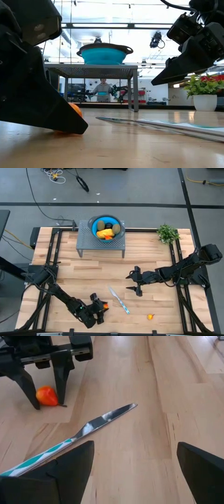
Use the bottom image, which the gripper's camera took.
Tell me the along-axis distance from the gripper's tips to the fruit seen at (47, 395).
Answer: Close to 14 cm.
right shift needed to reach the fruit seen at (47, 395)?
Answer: No
